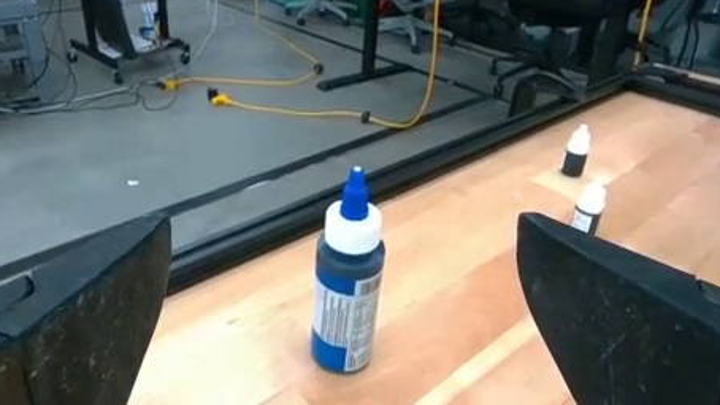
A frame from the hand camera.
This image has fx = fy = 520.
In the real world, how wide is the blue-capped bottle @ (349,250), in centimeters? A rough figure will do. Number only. 3
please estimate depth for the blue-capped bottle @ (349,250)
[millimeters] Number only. 244
